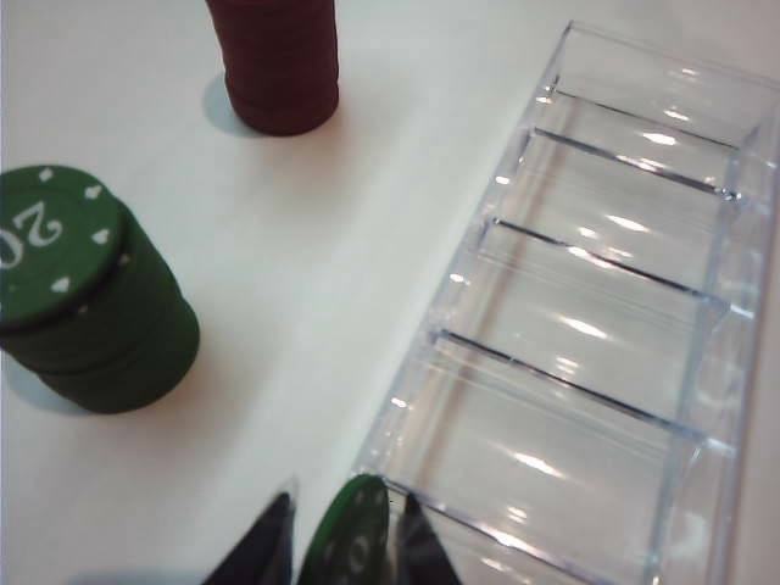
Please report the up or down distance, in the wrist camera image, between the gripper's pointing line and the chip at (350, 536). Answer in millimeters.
Down 13 mm.
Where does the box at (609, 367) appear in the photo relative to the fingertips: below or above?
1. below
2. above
2.
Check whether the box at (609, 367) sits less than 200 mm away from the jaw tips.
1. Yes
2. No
1.
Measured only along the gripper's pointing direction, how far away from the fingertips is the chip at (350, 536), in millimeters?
6 mm.
